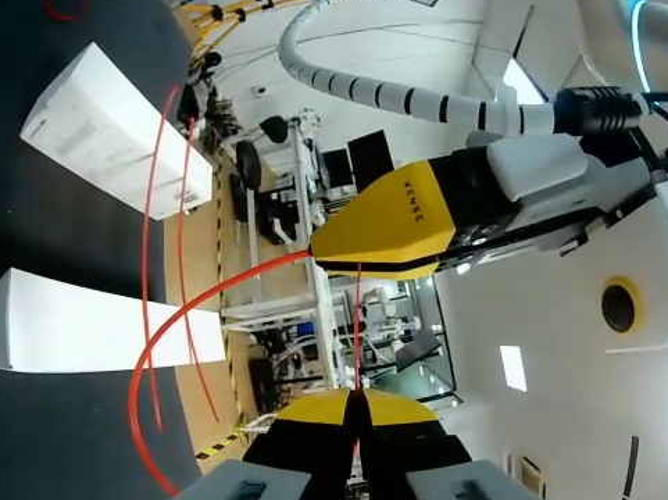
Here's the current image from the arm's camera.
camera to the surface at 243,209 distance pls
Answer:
Around 2.72 metres.
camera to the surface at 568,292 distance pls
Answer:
Around 1.85 metres.
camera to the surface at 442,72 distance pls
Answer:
Around 2.63 metres.
